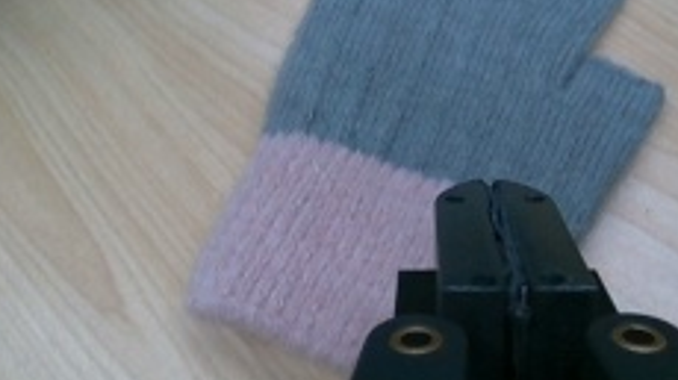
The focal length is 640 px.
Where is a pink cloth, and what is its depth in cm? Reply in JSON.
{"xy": [325, 219], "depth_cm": 16.9}
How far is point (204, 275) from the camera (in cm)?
15.8
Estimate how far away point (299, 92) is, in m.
0.188
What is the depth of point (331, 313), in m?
0.158
